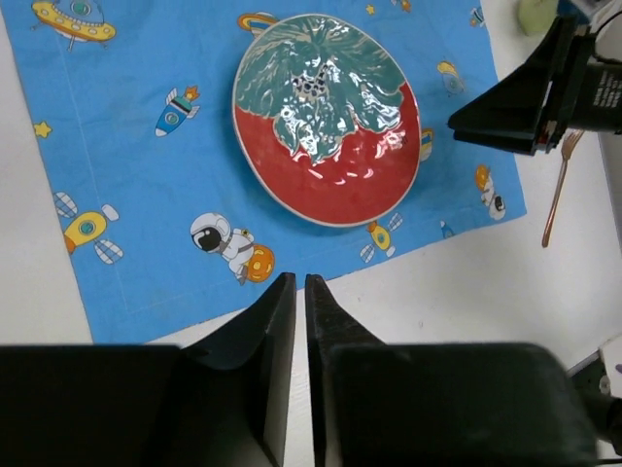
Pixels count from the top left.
To bring the tool in line with the plate seen at (327, 112), nudge it right.
Along the gripper's pointing direction, the blue cloth seen at (148, 281) lies ahead of the fingertips by 0.091 m.
Along where the gripper points, the separation between its tips and the plate seen at (327, 112) is 0.267 m.
Relative to the jaws, the side-to-side position of the blue cloth seen at (148, 281) is 0.133 m to the left.
